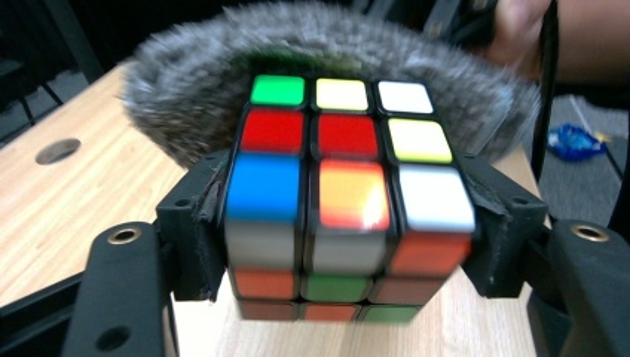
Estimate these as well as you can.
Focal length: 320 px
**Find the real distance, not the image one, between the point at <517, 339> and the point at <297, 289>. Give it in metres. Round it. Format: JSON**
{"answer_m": 0.18}

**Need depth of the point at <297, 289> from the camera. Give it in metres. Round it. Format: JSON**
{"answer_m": 0.08}

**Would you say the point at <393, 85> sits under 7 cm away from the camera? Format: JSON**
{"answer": false}

